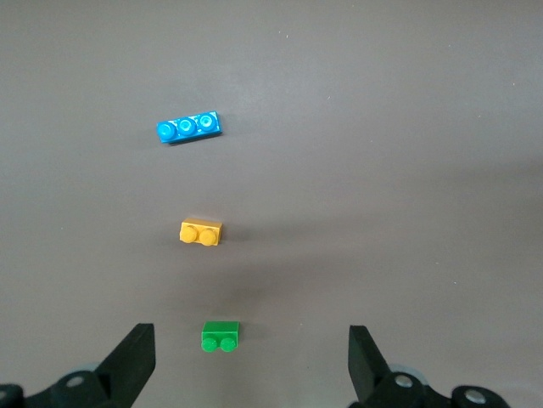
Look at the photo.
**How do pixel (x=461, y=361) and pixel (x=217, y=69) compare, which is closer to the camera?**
Pixel (x=217, y=69) is in front.

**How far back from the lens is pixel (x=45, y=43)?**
Estimated at 0.514 m.

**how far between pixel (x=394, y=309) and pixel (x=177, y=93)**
It comes to 0.553 m.

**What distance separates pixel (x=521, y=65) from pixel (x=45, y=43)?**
My estimate is 0.787 m.

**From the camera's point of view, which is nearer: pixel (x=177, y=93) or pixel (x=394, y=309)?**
pixel (x=177, y=93)

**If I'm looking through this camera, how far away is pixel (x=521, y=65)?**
About 0.561 m.

